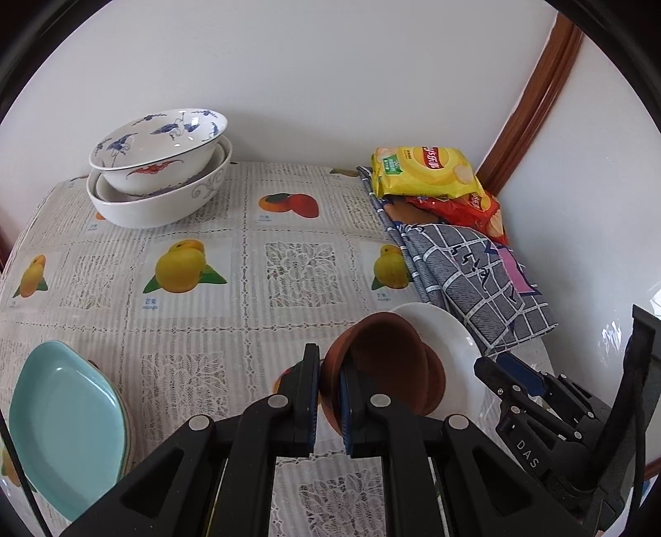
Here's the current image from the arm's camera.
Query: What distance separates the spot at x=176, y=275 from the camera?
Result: 226 mm
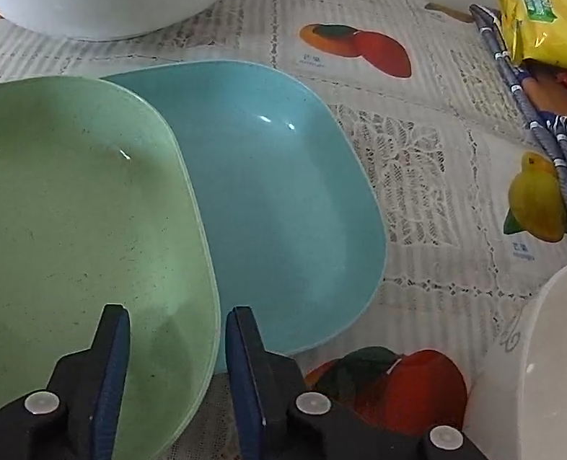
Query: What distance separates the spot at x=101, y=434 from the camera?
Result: 69 mm
